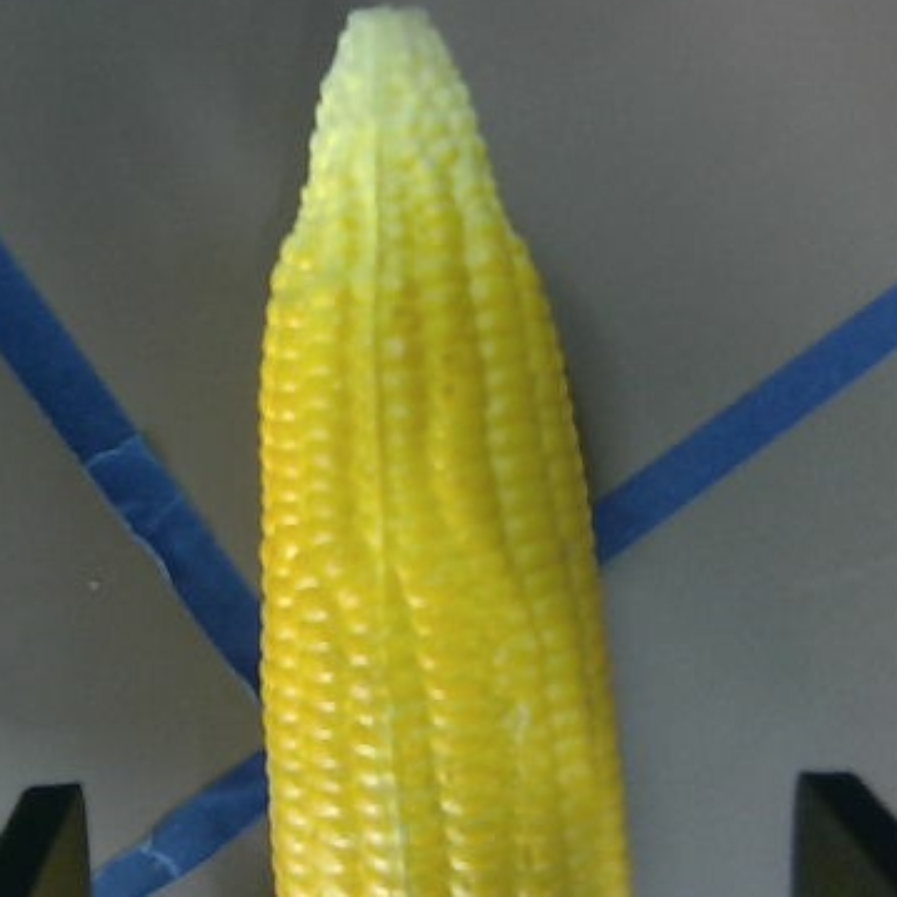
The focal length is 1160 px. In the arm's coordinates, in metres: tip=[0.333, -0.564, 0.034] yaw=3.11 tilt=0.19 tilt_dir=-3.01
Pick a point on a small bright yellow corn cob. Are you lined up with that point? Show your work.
Small bright yellow corn cob: pixel (438, 695)
Spot straight below the gripper: (431, 804)
Offset right in the picture: about 0.001 m
Offset up in the picture: about 0.016 m
Picture right, in the arm's axes = (cos(yaw), sin(yaw)) = (cos(3.11), sin(3.11)) = (-1.000, 0.032)
Picture up, in the arm's axes = (-sin(yaw), cos(yaw)) = (-0.032, -1.000)
Move = offset right * picture right + offset up * picture up = 0.001 * (-1.000, 0.032) + 0.016 * (-0.032, -1.000) = (-0.002, -0.016) m
Goal = tip + move = (0.333, -0.564) + (-0.002, -0.016) = (0.331, -0.580) m
Length of the move = sqrt((-0.002)^2 + (-0.016)^2) = 0.016 m
Lined up (within 0.02 m)? 0.016 < 0.02, so yes
